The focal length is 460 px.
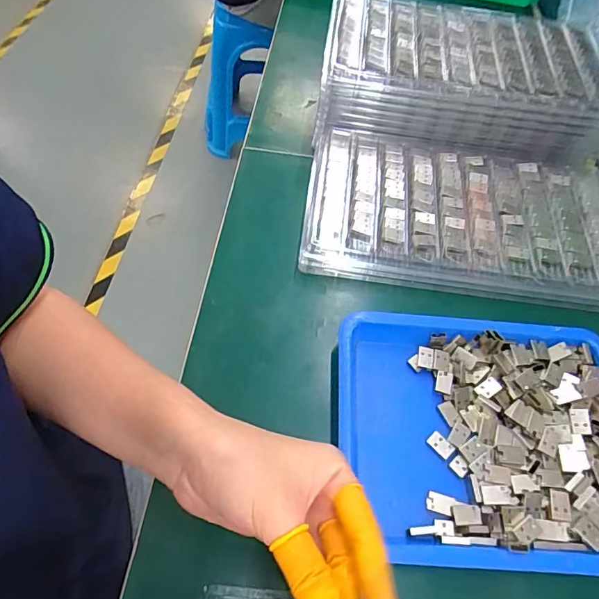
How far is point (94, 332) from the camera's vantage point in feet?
1.028

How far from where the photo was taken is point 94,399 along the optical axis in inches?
10.75

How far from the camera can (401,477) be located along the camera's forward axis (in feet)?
1.057

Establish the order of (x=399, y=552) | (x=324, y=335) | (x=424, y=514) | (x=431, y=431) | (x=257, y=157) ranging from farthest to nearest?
(x=257, y=157)
(x=324, y=335)
(x=431, y=431)
(x=424, y=514)
(x=399, y=552)

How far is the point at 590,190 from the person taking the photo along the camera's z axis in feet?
1.497

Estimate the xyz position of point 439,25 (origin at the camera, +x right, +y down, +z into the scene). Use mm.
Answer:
(151, -295, 490)

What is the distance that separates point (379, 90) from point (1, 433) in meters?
0.410

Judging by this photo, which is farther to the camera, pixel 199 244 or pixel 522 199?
pixel 199 244

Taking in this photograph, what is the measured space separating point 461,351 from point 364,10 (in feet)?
1.247

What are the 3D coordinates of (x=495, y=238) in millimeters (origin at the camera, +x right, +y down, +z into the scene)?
(178, -55, 418)

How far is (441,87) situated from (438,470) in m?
0.344

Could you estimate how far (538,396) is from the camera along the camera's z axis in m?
0.340

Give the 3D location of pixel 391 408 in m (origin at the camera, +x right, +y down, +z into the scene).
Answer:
(0.070, 0.083, 0.348)

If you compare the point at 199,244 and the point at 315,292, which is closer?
the point at 315,292

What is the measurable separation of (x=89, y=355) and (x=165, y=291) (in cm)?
118.2

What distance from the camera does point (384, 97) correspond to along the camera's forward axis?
448mm

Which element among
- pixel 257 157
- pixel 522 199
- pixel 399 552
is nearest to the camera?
pixel 399 552

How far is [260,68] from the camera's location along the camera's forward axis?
5.506ft

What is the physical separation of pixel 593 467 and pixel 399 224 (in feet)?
0.776

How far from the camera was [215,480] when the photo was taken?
22.6 cm

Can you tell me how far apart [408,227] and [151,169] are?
54.93 inches

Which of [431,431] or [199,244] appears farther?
[199,244]

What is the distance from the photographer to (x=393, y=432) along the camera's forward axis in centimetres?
33.9
